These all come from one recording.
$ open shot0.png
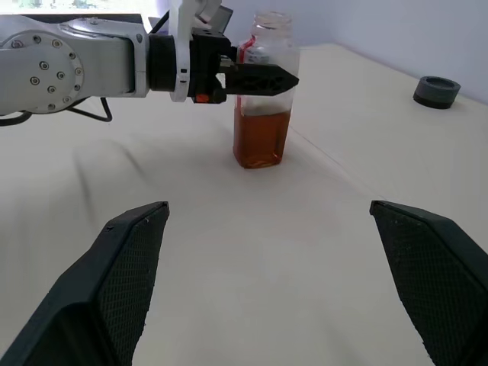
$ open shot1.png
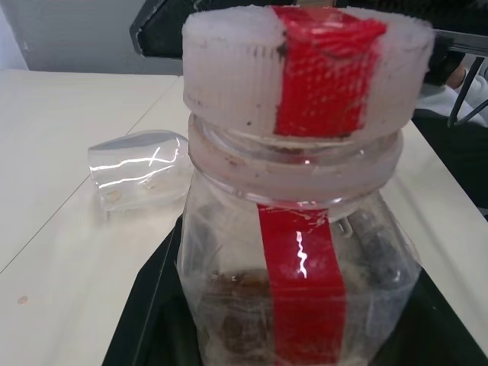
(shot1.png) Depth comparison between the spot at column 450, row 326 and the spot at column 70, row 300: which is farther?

The spot at column 70, row 300.

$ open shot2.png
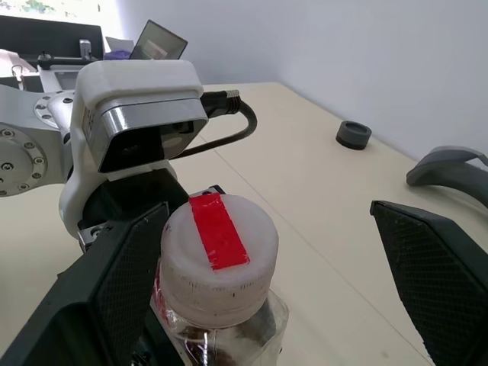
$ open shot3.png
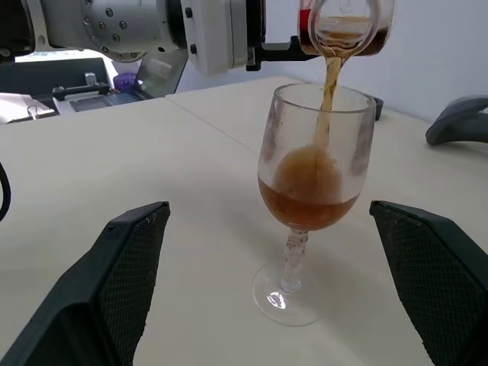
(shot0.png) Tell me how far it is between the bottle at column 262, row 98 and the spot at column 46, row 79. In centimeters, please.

~18.6cm.

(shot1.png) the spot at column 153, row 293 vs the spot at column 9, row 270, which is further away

The spot at column 9, row 270.

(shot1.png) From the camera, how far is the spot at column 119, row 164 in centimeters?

~27.6cm.

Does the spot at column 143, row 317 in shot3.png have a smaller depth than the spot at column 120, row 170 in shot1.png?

Yes.

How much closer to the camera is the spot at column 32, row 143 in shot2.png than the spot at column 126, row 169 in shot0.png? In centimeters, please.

15.9cm.

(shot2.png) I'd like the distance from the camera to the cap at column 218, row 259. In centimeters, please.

~9.3cm.

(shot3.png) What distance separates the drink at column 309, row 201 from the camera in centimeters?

~17.9cm.

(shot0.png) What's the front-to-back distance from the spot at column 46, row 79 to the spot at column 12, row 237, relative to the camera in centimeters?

~3.9cm.

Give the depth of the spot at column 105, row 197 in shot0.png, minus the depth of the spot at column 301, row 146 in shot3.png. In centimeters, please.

13.0cm.

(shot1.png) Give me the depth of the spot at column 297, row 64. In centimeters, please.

~6.2cm.

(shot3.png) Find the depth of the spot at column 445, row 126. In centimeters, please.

~48.8cm.

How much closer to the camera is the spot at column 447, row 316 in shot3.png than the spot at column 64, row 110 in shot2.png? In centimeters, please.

12.5cm.

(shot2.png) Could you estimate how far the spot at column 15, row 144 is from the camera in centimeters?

~17.6cm.

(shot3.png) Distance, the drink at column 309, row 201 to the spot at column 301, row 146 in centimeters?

~3.3cm.

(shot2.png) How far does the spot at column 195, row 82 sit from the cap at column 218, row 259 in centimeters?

~7.0cm.

